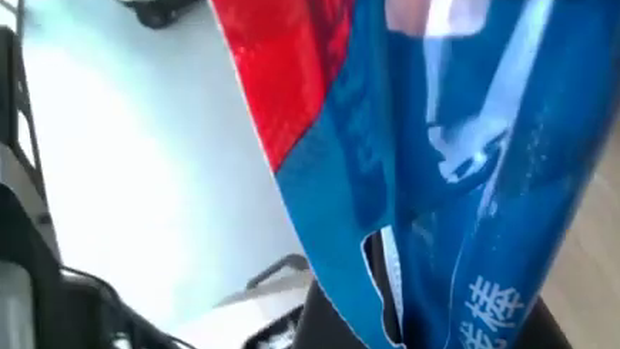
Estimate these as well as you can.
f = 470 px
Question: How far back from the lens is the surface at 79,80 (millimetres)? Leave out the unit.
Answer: 2141

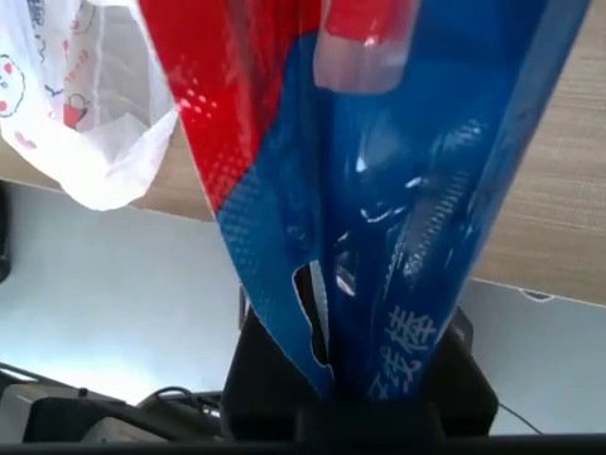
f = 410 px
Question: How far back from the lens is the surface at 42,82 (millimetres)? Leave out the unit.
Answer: 486

